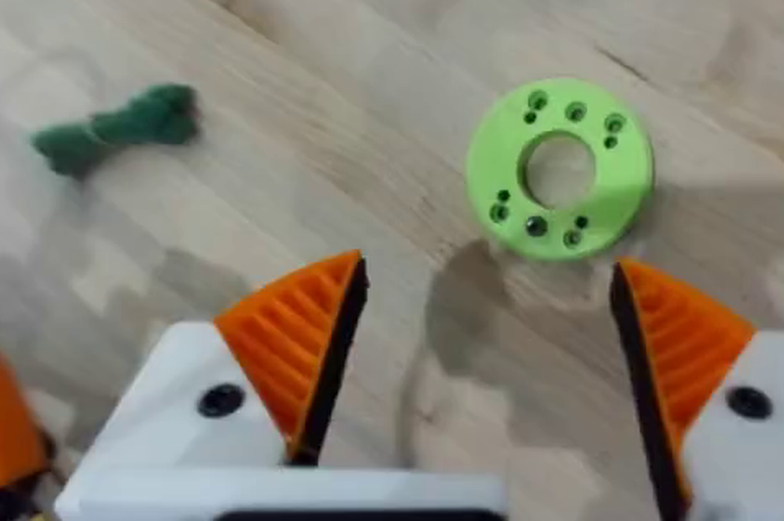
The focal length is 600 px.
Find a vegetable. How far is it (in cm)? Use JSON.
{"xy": [110, 125], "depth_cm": 33.5}
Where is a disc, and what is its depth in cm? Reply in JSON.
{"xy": [558, 166], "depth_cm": 30.3}
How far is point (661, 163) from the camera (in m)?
0.293
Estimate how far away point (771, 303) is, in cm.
28.4
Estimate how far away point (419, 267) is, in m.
0.323
